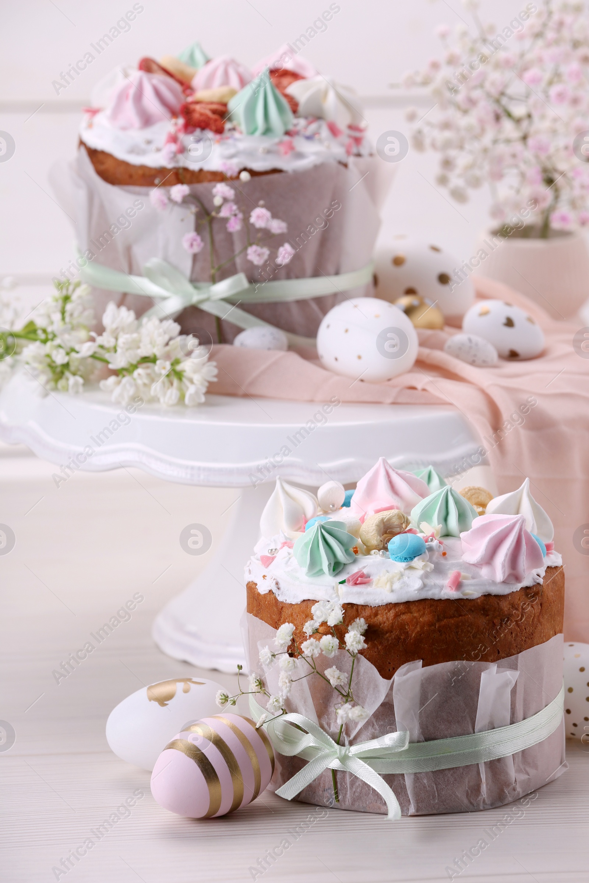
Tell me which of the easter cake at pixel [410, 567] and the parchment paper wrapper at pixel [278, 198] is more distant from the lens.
the parchment paper wrapper

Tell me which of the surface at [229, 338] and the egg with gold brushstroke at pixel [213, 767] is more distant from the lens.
the surface at [229, 338]

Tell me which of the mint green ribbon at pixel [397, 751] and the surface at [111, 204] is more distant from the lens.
the surface at [111, 204]

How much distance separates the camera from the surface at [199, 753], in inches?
approx. 22.9 in

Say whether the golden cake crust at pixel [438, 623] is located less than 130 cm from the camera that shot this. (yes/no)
yes

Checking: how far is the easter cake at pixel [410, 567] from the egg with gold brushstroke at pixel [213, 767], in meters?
approx. 0.108 m

